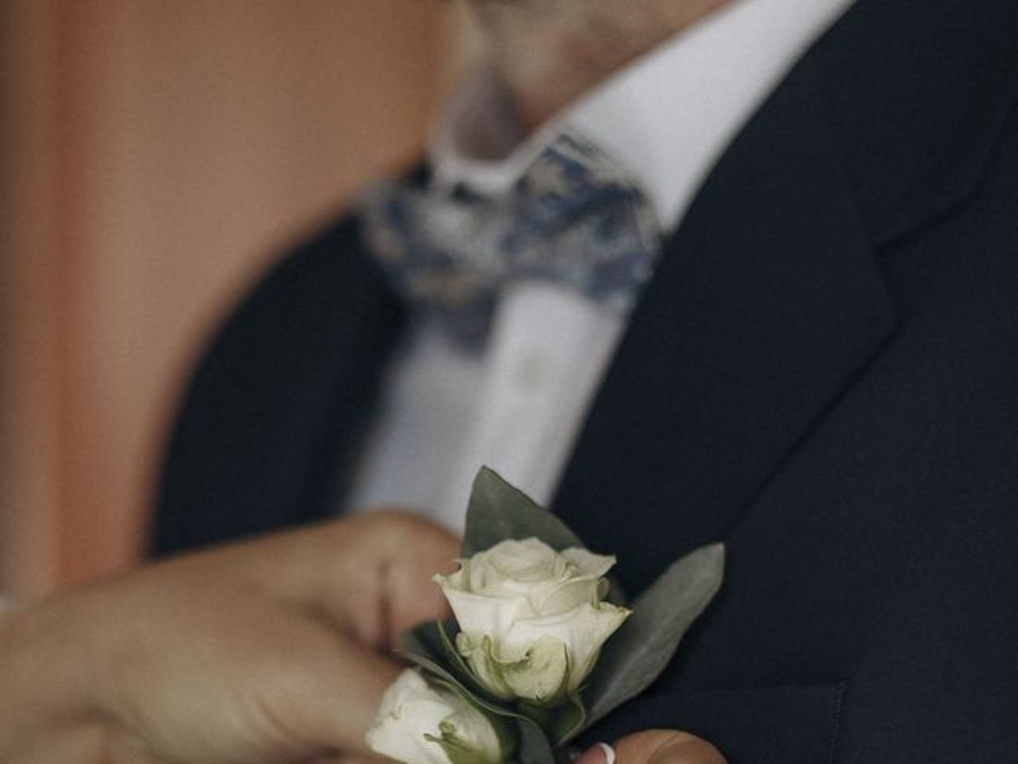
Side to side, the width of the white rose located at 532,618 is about 0.040 m.
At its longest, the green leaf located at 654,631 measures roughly 0.055 m.
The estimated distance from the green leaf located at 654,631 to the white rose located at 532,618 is 0.053 m.
